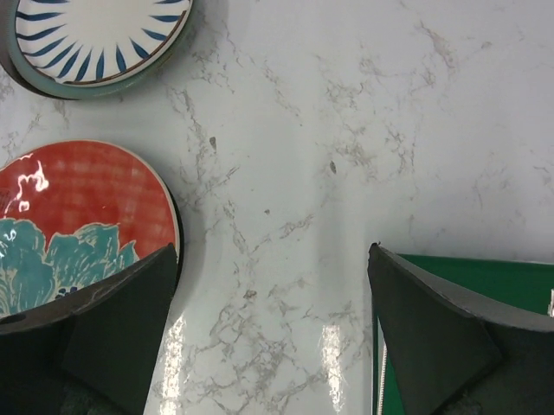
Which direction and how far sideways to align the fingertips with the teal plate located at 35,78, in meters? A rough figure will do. 0.25 m left.
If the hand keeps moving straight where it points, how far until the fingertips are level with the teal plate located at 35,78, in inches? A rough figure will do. 10 in.
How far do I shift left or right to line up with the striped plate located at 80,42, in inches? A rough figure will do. 8 in left.
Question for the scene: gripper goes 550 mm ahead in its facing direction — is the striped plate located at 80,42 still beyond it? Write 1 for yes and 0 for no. 0
